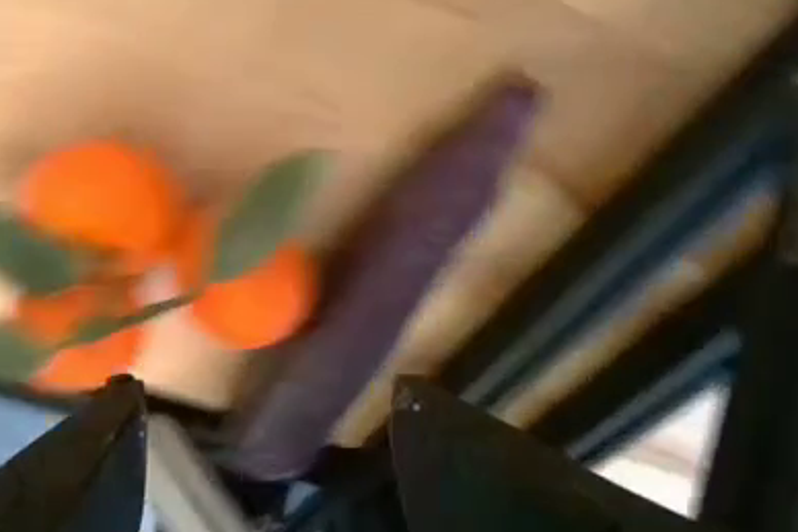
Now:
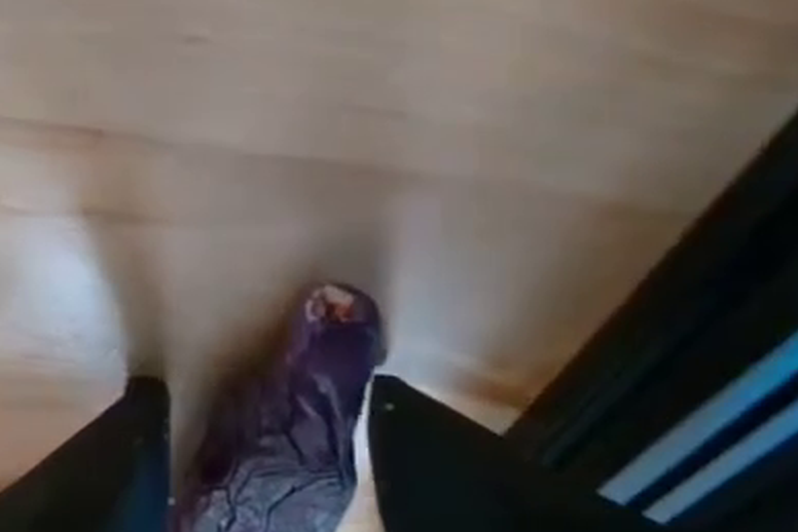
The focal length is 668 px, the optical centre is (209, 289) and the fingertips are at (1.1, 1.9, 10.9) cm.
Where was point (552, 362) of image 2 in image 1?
[610, 180]
